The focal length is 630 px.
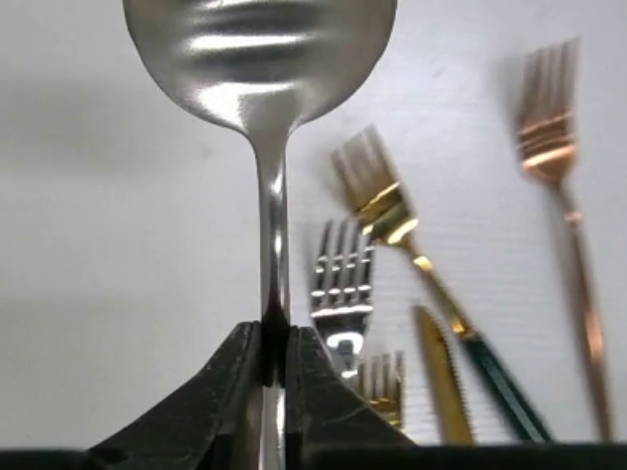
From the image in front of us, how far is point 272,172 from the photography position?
0.431 ft

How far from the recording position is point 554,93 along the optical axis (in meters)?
0.279

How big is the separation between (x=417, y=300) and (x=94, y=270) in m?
0.139

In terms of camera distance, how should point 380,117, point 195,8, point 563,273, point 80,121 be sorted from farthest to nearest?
point 563,273
point 380,117
point 80,121
point 195,8

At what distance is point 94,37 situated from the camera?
0.237 m

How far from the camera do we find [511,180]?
284mm

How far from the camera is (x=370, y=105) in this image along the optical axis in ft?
0.870

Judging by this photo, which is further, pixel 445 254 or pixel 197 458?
pixel 445 254

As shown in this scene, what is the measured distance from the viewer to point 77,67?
9.32 inches

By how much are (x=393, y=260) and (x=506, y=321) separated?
2.55 inches

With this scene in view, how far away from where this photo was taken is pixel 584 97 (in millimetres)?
288

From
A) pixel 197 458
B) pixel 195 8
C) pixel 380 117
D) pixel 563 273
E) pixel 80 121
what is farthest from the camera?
pixel 563 273

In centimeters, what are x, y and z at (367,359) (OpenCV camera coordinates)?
(2.4, 5.6, 27.8)

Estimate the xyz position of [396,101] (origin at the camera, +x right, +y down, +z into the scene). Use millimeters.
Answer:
(35, -56, 267)

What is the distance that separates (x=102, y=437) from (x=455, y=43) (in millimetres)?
223

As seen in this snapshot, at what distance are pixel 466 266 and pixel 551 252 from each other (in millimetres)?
43

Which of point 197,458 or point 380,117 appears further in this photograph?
point 380,117

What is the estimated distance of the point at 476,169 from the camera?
0.280m

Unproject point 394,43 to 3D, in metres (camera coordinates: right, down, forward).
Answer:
(0.034, -0.079, 0.264)

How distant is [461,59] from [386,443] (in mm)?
226

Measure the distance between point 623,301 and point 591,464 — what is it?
1.005 ft

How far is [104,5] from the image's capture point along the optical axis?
9.31 inches

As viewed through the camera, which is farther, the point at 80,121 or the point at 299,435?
the point at 80,121
